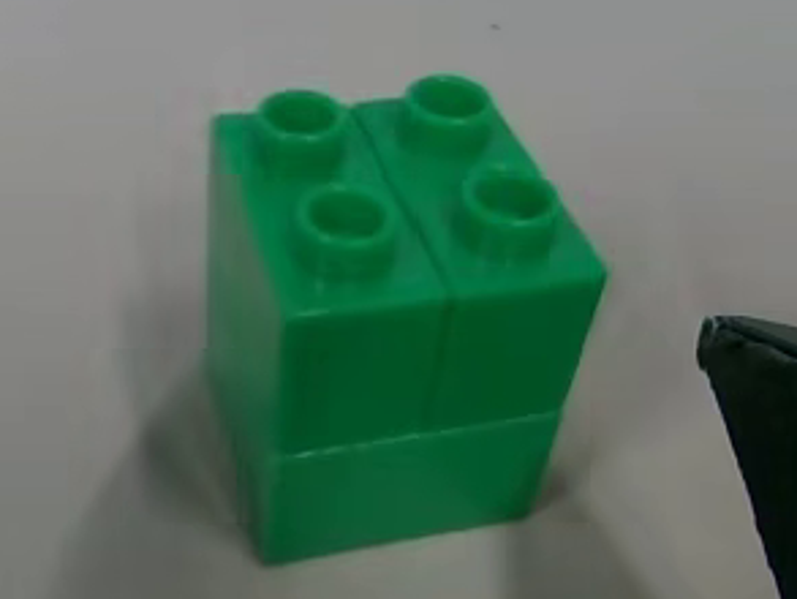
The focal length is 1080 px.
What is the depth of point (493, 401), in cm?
10.1
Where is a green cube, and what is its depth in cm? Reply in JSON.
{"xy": [395, 325], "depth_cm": 9.2}
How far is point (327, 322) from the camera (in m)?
0.091
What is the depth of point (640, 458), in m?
0.116
